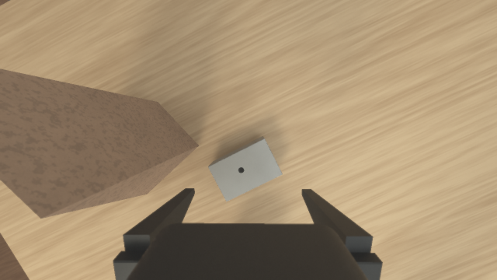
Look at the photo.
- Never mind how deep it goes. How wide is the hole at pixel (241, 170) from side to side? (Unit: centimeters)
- about 0.6 centimetres
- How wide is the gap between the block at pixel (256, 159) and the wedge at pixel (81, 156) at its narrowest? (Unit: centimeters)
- about 2.5 centimetres
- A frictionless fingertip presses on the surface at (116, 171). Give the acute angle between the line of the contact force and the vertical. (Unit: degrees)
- about 90°
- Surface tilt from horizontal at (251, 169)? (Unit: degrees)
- about 0°
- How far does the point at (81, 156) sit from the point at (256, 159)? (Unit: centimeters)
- about 14.3 centimetres
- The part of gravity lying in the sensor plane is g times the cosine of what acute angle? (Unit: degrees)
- about 84°
